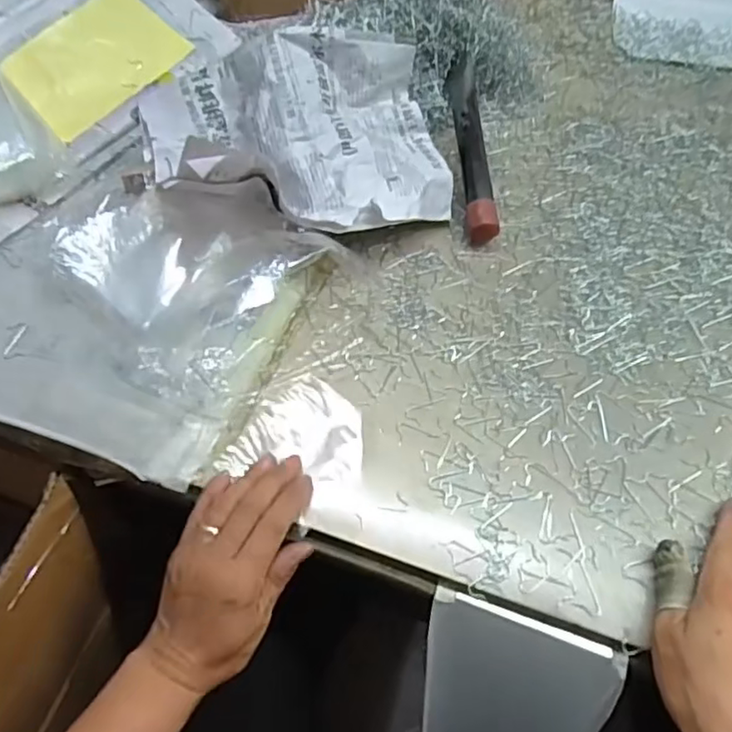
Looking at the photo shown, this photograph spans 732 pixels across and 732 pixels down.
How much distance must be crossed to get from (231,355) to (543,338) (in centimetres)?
25.0

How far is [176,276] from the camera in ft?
1.69

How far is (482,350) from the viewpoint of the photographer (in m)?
0.49

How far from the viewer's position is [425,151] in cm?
56.8

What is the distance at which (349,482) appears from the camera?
42.1 cm

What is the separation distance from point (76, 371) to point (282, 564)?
0.23 m

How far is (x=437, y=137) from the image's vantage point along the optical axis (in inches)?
25.30

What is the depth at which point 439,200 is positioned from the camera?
0.55m

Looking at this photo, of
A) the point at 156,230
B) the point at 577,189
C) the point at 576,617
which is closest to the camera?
the point at 576,617

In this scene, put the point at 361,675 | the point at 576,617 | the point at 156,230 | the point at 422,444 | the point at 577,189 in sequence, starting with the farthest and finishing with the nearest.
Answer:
the point at 361,675
the point at 577,189
the point at 156,230
the point at 422,444
the point at 576,617

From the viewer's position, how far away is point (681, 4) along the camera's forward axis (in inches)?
30.70

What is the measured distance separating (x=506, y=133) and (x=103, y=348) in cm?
45.6

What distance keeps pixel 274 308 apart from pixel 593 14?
618mm

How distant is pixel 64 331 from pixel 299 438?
8.68 inches

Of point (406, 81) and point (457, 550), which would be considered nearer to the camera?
point (457, 550)

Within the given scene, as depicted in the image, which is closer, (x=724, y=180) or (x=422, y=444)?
(x=422, y=444)

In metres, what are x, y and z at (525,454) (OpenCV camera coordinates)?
(0.112, 0.062, 0.432)

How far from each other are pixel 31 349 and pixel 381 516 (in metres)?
0.31

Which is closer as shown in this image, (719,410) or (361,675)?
(719,410)

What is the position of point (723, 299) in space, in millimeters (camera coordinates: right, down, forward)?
(297, -55, 510)

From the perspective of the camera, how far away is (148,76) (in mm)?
688

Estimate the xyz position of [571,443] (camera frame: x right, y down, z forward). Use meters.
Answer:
(0.146, 0.055, 0.437)

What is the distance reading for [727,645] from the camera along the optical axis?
322mm
